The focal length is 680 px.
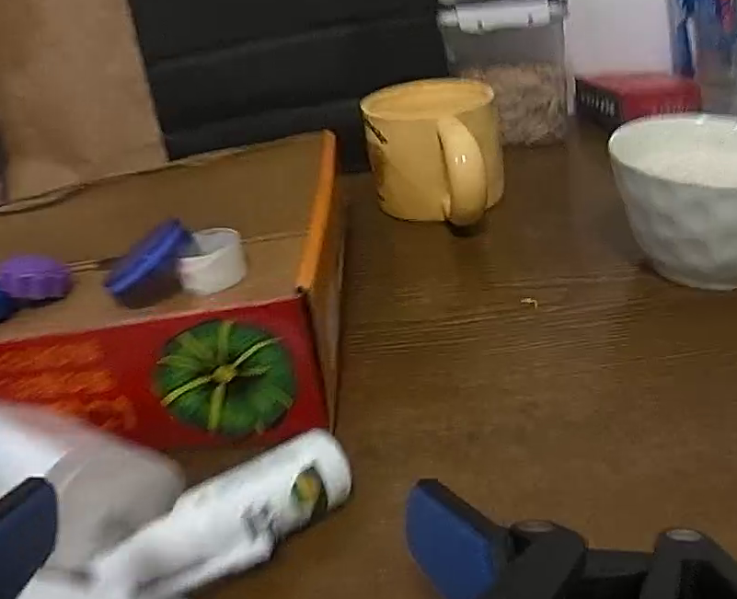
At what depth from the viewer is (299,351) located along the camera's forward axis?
265 millimetres

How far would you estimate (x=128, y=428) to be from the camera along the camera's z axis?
0.28 metres

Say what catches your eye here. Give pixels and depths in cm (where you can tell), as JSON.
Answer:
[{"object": "clear bottle", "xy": [56, 460]}, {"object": "yellow mug", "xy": [434, 161], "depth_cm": 43.9}, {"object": "white tube", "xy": [232, 515], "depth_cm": 21.5}, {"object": "box", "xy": [67, 381], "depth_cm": 27.0}, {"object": "table", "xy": [646, 400], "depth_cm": 27.7}, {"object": "white bowl", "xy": [700, 208], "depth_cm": 30.4}]

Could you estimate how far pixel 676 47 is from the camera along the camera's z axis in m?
0.60

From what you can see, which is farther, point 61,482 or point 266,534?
point 266,534

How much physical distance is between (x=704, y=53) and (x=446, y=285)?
1.179 ft

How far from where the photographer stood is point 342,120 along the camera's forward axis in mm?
561

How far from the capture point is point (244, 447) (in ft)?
0.94

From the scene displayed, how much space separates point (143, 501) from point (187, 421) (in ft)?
0.20

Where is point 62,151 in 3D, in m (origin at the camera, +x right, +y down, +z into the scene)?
(-0.301, -0.152, 0.626)

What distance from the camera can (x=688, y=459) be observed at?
24.4 centimetres

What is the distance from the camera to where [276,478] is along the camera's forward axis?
0.23 metres

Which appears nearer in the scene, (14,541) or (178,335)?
(14,541)

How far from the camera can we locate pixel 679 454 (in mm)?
247

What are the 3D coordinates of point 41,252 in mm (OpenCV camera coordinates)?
(-251, -38, 487)

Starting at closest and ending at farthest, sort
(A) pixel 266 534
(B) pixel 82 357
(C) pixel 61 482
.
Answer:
1. (C) pixel 61 482
2. (A) pixel 266 534
3. (B) pixel 82 357

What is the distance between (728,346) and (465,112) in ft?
0.73
